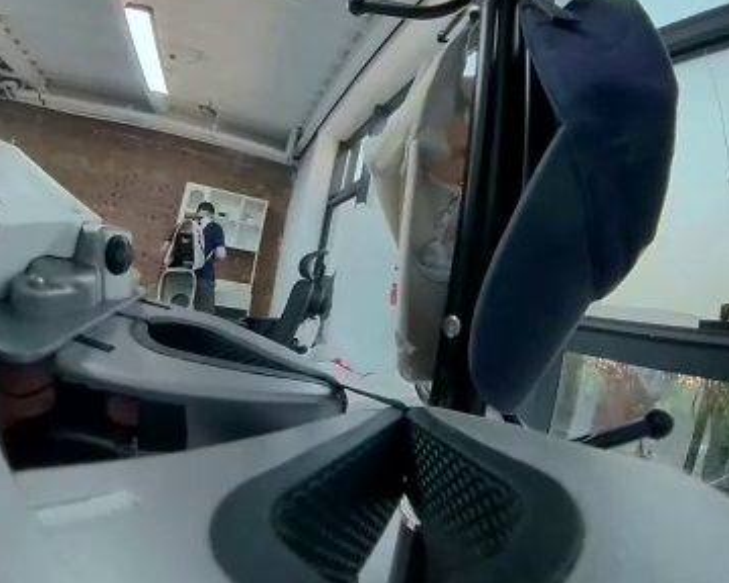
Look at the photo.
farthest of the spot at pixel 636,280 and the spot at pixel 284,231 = spot at pixel 284,231
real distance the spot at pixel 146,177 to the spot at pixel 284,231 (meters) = 1.8
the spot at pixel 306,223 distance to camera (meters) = 3.1
